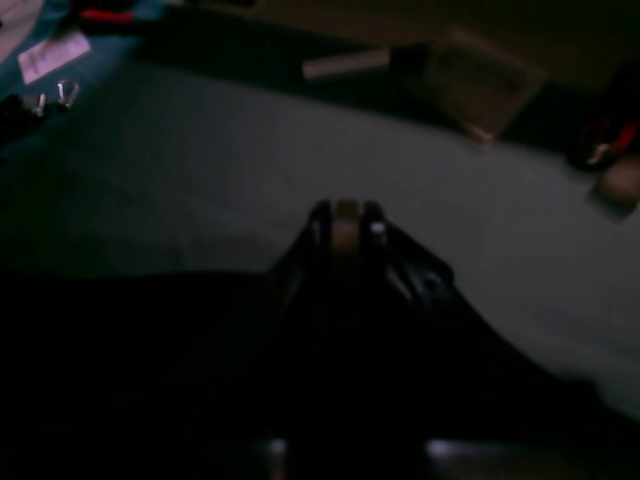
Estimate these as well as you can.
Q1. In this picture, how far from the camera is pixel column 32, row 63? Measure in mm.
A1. That's 491 millimeters.

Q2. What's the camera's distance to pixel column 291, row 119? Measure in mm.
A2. 387 millimeters or so.

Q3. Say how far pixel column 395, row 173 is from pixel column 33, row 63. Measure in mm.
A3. The distance is about 481 millimeters.

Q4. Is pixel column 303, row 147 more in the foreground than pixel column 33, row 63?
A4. yep

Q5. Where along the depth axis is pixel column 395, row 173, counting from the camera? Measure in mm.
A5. It's roughly 342 millimeters from the lens.

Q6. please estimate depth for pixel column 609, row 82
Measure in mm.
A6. About 339 millimeters from the camera.

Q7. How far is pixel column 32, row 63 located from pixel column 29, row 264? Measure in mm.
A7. About 286 millimeters apart.

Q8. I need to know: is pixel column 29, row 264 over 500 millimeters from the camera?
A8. nope

